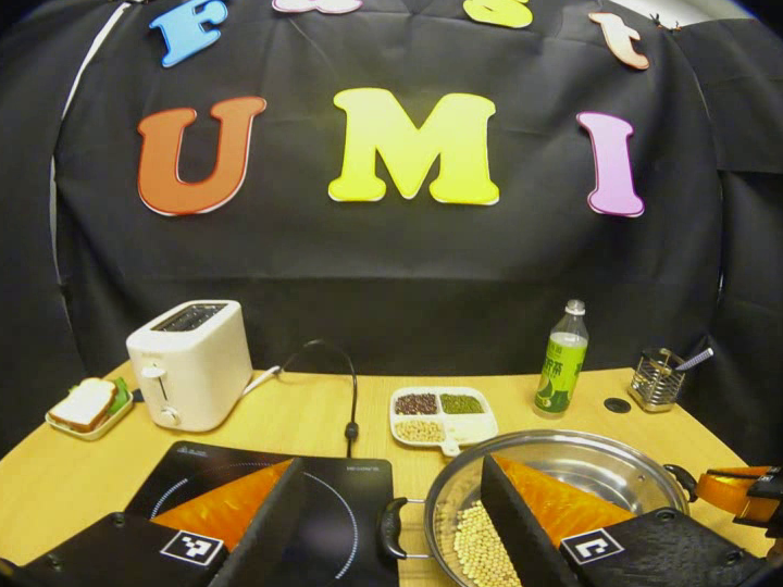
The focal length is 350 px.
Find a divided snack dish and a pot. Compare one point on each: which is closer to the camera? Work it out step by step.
Divided snack dish: at (439, 414), depth ~ 45.6 cm
Pot: at (594, 463), depth ~ 30.4 cm
Compare the depths: 30.4 < 45.6
Closer: pot
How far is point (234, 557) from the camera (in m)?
0.063
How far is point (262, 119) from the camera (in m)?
0.553
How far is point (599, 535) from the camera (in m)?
0.065
